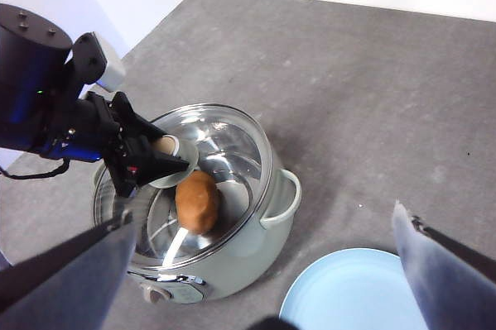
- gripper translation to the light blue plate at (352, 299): right by 10.4 centimeters, then down by 26.5 centimeters, then forward by 24.5 centimeters
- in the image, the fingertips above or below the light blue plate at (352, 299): above
